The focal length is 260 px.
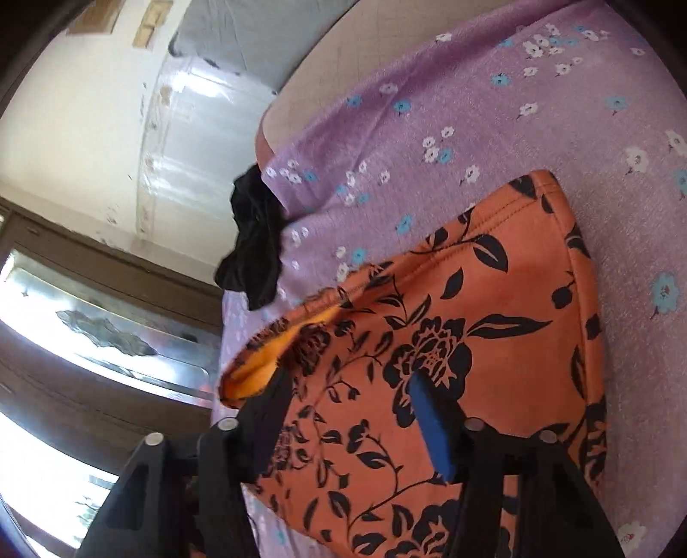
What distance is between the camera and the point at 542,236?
0.115m

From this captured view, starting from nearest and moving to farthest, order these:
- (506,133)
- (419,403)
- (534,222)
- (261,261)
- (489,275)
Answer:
1. (419,403)
2. (534,222)
3. (489,275)
4. (506,133)
5. (261,261)

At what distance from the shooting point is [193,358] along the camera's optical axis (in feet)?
3.327

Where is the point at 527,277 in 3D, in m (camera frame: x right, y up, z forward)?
(0.100, 0.014, 0.121)

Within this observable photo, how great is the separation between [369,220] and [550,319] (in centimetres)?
25.3

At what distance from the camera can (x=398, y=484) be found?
140 mm

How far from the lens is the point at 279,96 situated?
15.66 inches

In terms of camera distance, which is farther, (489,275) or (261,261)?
(261,261)

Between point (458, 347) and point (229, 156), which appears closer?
point (458, 347)

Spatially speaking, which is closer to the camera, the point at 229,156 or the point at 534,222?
the point at 534,222

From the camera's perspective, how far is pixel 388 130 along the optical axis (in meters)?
0.321

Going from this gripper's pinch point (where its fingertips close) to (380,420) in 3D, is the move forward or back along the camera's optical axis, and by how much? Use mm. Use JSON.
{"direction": "forward", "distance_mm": 47}

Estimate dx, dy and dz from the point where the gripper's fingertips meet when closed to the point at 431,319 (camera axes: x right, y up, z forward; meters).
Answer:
(0.056, 0.024, 0.044)

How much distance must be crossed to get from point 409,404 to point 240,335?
1.825 ft

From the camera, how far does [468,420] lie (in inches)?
3.03

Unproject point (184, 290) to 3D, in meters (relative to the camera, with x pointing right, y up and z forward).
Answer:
(-0.782, 0.054, 1.085)

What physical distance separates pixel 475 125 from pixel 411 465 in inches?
12.31

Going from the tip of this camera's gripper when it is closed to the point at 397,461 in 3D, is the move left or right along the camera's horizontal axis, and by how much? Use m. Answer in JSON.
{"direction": "right", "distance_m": 0.032}

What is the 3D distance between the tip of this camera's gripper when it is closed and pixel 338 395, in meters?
0.101

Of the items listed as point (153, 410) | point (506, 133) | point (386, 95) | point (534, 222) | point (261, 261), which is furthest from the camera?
point (153, 410)

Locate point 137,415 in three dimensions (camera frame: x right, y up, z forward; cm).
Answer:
(-85.5, -45.9, 73.3)

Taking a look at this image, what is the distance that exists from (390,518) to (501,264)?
17.9 cm

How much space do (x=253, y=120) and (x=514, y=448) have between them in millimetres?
818

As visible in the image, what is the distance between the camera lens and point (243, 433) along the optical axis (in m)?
0.073

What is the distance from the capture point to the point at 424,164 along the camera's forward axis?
0.261 m

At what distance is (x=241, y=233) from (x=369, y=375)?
0.592 metres

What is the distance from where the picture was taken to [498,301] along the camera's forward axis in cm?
13.4
